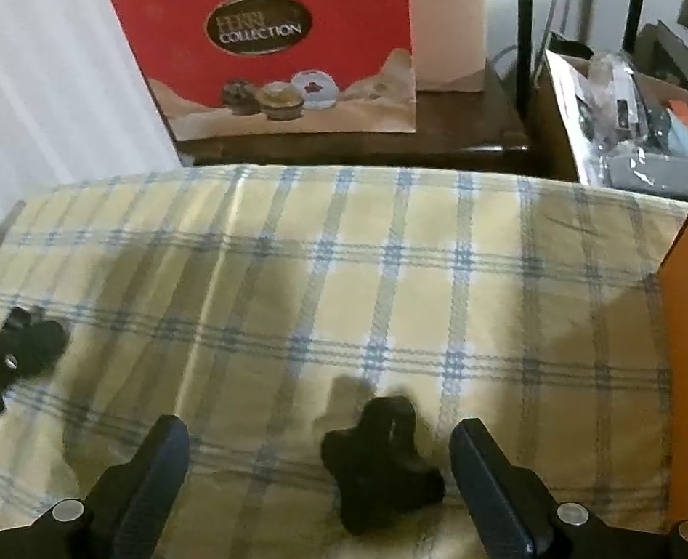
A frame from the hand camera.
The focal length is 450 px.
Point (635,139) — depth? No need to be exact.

15 inches

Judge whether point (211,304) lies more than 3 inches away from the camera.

yes

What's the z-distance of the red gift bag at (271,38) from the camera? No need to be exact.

17 inches

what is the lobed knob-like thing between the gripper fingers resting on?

it's resting on the checked cloth.

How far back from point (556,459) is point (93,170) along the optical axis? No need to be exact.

9 inches

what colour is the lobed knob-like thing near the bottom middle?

it's black.

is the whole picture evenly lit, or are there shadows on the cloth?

it's unevenly lit, with soft dark shadows falling across parts of the cloth.

